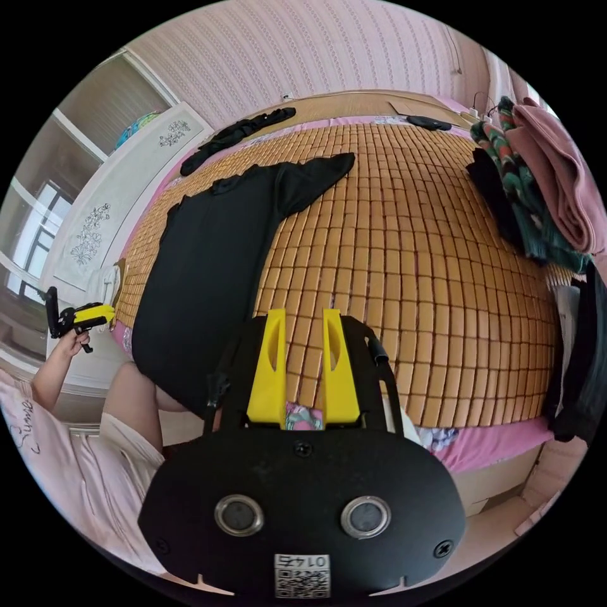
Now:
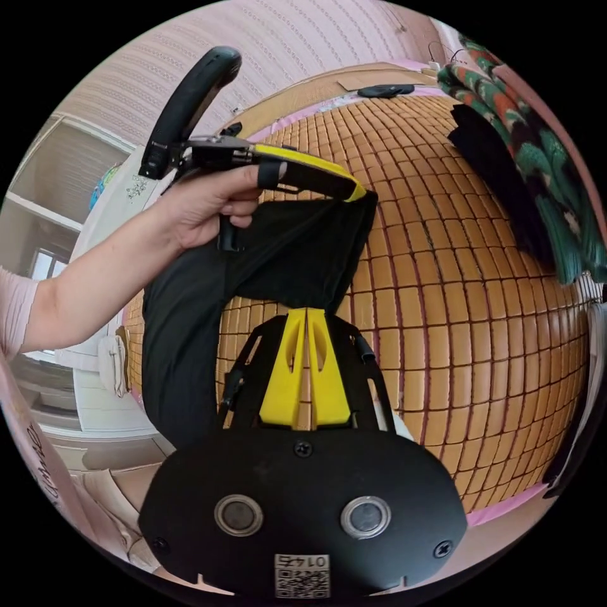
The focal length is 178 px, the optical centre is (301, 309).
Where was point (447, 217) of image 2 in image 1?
[457, 208]
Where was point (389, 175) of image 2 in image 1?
[424, 178]
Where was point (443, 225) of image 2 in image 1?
[454, 212]
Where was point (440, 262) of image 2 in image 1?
[451, 228]
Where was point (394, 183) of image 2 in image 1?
[426, 183]
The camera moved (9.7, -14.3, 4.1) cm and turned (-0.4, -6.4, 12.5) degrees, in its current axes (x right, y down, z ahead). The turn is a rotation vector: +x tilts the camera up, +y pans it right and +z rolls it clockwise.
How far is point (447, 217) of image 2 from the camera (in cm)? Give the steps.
Same point in image 1: (457, 208)
Lens distortion: too large to triangulate
Depth: about 14.6 cm
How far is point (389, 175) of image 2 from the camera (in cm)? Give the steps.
Same point in image 1: (424, 178)
Lens distortion: too large to triangulate
Depth: about 18.7 cm
